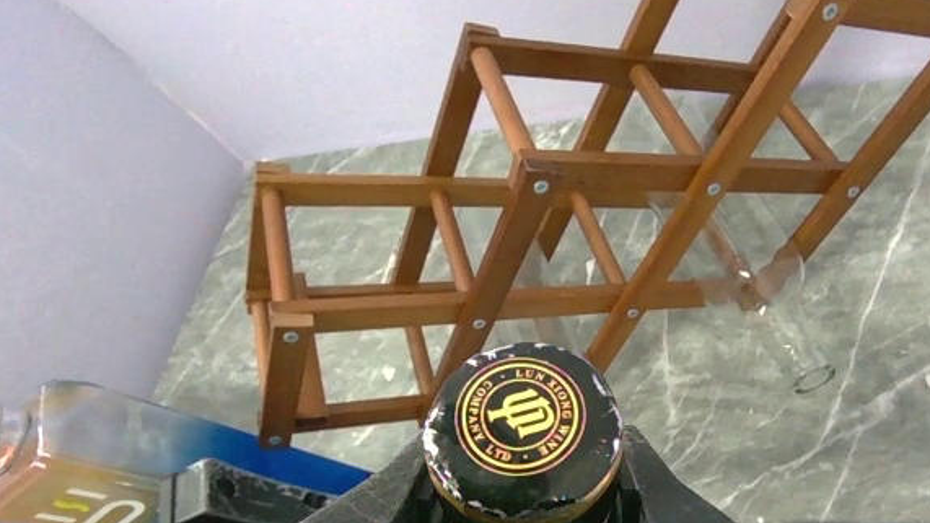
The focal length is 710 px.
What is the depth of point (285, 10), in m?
0.65
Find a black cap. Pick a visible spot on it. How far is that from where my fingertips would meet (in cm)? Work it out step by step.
Where the fingertips would meet: at (544, 440), depth ≈ 14.9 cm
Black cap: at (522, 424), depth ≈ 10.6 cm
Ahead = object depth - fingertip depth = 10.6 - 14.9 = -4.3 cm
Right of the fingertips ≈ -0.2 cm
Down from the fingertips ≈ -0.8 cm
Total distance = √(ahead² + right² + down²) = √((-4.3)² + (-0.2)² + (-0.8)²) = 4.4 cm
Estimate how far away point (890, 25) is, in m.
0.34
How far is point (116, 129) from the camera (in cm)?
76.3
